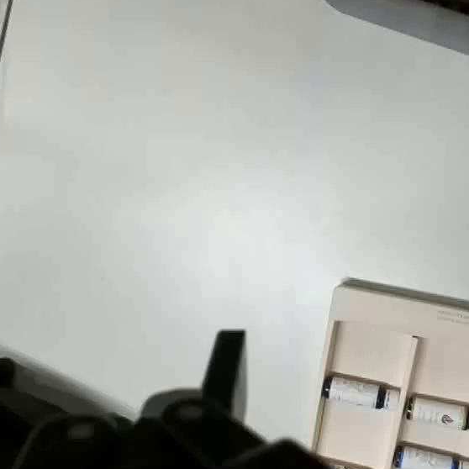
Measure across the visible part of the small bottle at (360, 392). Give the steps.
True span ≈ 8.2 cm
Edge pixels: (323, 385), (398, 400)
Span in the image = √((398 − 323)² + (400 − 385)²) = 76 px
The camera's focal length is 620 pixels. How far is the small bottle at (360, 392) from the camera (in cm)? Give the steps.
Depth = focal length × true span ÷ span in the image = 620 × 8.2 ÷ 76 = 66.9 cm
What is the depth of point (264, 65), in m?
0.634
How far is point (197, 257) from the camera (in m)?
0.691
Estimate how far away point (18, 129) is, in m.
0.712
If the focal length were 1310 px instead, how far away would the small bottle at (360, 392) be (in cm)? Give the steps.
Depth = focal length × true span ÷ span in the image = 1310 × 8.2 ÷ 76 = 141.3 cm
